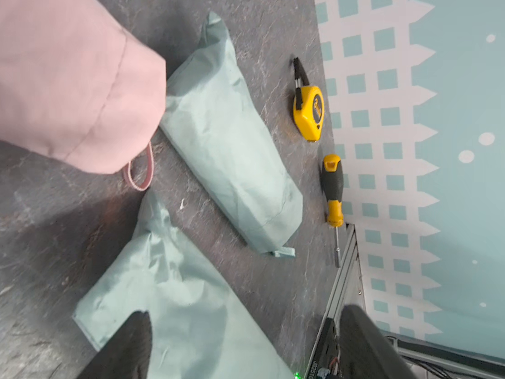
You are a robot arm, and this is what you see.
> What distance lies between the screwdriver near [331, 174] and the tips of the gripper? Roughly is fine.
about 389 mm
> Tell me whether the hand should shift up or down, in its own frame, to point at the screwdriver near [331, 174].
down
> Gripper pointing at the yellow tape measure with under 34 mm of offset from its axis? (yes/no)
no
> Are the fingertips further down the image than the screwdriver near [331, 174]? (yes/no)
yes
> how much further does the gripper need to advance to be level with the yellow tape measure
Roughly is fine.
about 299 mm
